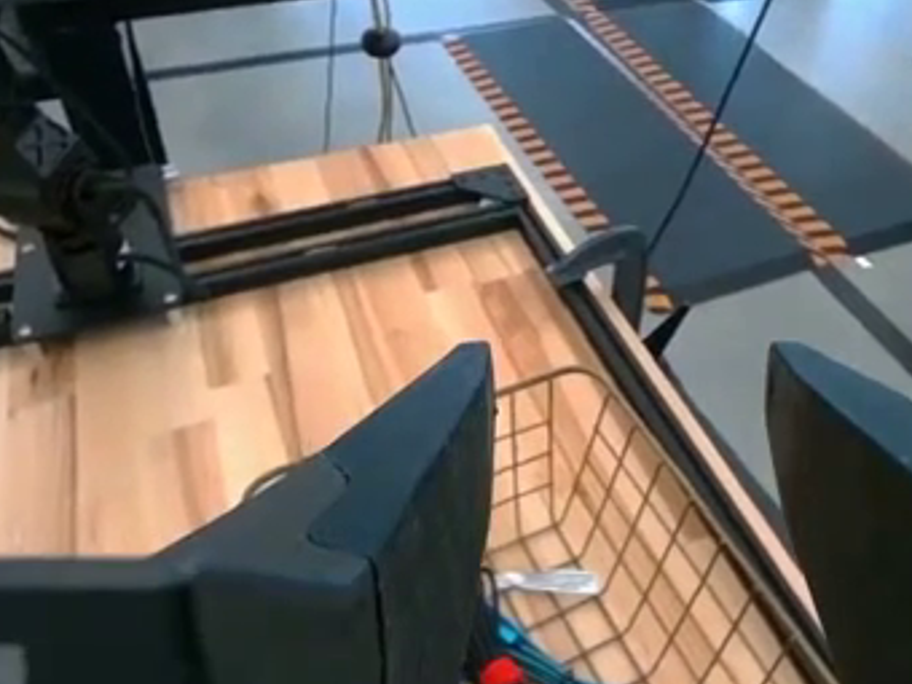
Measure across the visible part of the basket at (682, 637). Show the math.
True size ≈ 14.1 cm
Edges: (539, 644), (705, 518)
Apparent size = √((705 − 539)² + (644 − 518)²) = 208 px
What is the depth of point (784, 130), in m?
2.626
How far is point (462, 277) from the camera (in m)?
0.780
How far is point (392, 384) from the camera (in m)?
0.679
